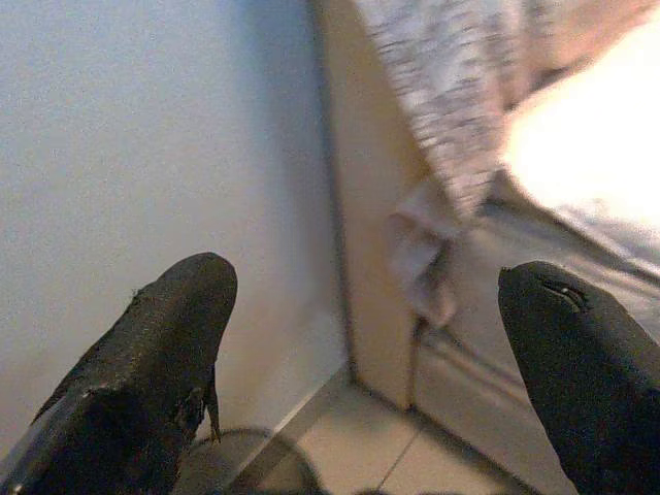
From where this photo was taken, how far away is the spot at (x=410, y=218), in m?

approx. 0.478 m

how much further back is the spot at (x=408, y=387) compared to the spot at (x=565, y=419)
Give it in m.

approx. 0.728 m

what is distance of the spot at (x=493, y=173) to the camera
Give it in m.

approx. 0.469 m

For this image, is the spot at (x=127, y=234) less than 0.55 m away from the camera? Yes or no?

yes

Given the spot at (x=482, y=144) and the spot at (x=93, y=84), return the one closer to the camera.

the spot at (x=93, y=84)

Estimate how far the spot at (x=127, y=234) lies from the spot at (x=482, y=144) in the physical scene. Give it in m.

approx. 0.376 m

